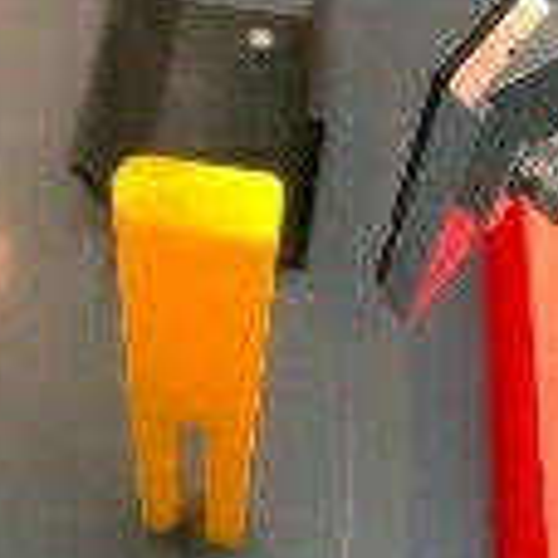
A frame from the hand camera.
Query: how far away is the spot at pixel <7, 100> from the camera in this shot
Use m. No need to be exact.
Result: 0.38 meters or so.
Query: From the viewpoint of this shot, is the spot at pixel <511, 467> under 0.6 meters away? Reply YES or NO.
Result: YES
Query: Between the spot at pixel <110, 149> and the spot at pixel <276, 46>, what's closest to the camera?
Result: The spot at pixel <110, 149> is nearer.
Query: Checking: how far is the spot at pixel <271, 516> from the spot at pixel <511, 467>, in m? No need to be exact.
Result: Around 0.09 meters, point to point.
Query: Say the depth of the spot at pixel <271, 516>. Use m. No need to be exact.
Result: It's roughly 0.31 meters from the lens.
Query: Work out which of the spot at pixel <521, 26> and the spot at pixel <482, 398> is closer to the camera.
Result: Looks like the spot at pixel <521, 26>.
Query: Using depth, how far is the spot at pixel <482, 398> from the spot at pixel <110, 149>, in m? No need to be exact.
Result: It's about 0.18 meters.
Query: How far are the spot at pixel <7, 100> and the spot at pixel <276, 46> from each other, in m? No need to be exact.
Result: approx 0.14 meters
